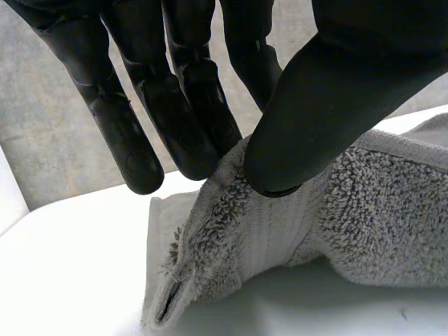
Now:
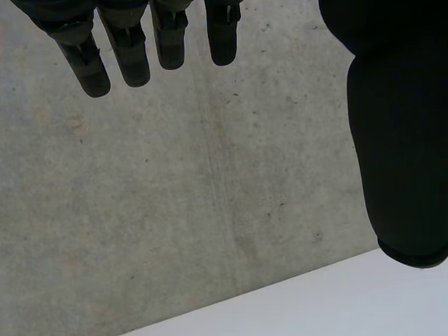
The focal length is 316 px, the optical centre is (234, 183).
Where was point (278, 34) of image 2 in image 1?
out of view
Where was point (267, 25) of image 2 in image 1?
out of view
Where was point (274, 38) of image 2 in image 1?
out of view
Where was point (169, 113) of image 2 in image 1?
out of view
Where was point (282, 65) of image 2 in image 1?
out of view
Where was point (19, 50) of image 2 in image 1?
out of view
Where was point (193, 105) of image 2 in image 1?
out of view
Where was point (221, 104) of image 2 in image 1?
out of view
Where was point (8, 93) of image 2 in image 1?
out of view
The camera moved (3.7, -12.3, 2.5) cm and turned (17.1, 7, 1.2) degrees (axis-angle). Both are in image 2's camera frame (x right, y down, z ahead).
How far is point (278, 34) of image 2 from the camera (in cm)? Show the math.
Match in image 1: out of view, so can't triangulate
Depth: about 71.6 cm
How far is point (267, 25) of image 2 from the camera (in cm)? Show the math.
Match in image 1: out of view, so can't triangulate
Depth: about 70.8 cm
